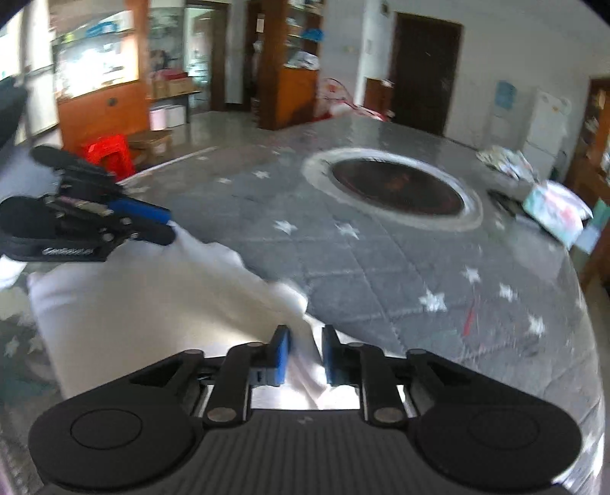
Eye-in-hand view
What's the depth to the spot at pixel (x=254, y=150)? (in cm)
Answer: 50.5 cm
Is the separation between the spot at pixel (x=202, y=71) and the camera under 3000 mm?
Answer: no
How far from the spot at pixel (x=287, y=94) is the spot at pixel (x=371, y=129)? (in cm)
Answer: 286.6 cm
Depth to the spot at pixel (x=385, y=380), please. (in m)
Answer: 0.069 m
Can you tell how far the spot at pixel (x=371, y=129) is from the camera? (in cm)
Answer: 75.4 cm
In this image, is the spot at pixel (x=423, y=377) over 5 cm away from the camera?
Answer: yes
